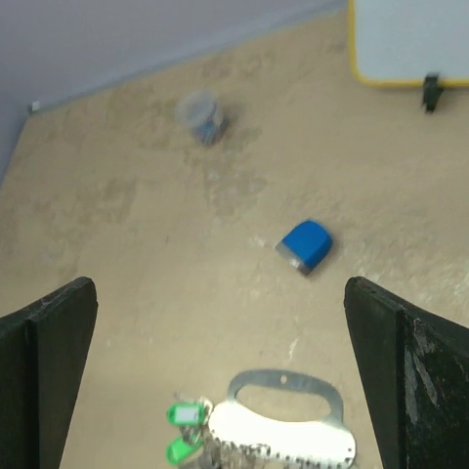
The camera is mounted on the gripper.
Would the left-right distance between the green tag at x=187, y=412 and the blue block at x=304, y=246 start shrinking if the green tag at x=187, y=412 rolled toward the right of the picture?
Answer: yes
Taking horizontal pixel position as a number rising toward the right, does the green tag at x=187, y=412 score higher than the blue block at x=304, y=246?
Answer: no
